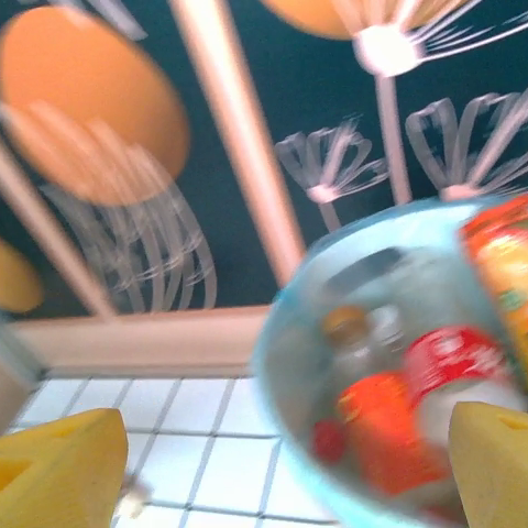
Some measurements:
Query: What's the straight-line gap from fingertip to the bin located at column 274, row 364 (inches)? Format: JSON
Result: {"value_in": 8.1}
